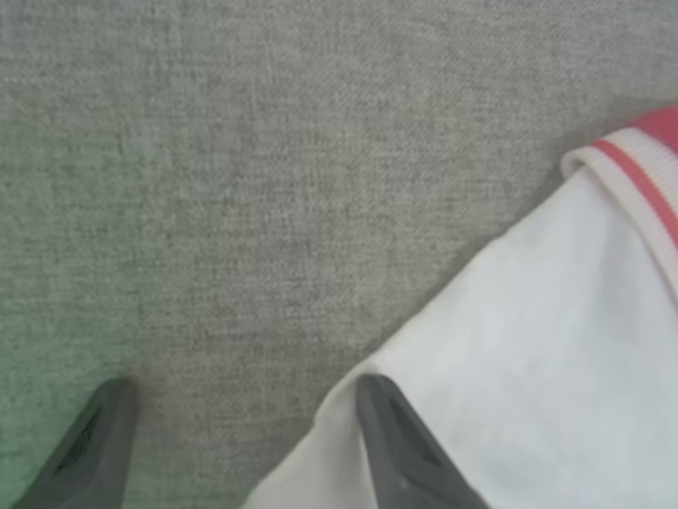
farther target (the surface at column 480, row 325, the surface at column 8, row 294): The surface at column 480, row 325.
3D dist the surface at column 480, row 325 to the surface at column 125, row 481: 0.069 m.
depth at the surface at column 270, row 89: 0.101 m.
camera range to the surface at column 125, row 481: 0.081 m.
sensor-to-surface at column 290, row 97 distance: 0.102 m.
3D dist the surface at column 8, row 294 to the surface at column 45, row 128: 0.026 m.
